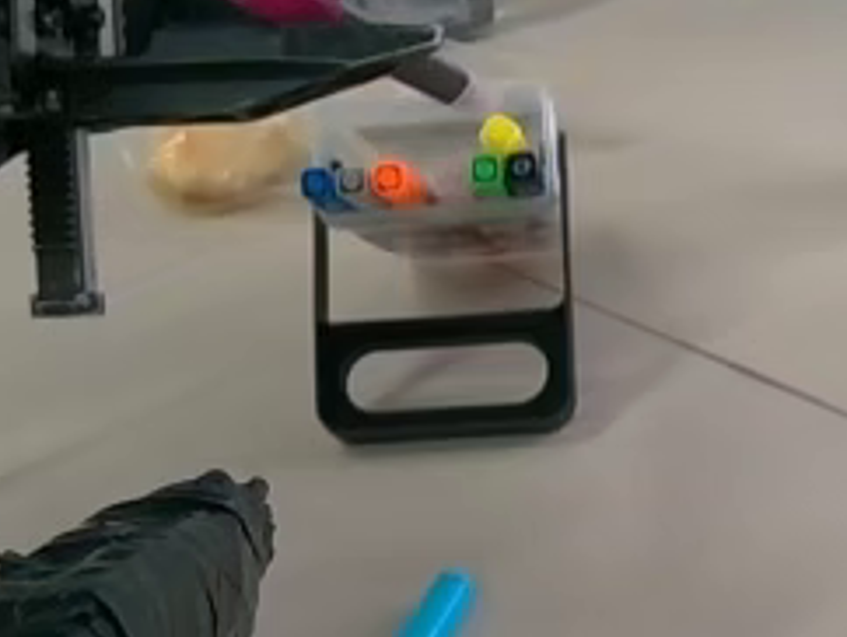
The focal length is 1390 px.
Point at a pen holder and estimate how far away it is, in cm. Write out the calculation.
Pixel: (432, 183)
Edge pixels: (430, 107), (452, 439)
Size in the image = sqrt((452 - 430)^2 + (439 - 107)^2) = 333 px
Real size ≈ 9.8 cm
Distance = focal length * real size / size in the image = 1390 * 9.8 / 333 = 40.9 cm
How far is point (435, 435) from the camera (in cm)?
41.2
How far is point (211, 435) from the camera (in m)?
0.435
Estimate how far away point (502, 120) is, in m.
0.404
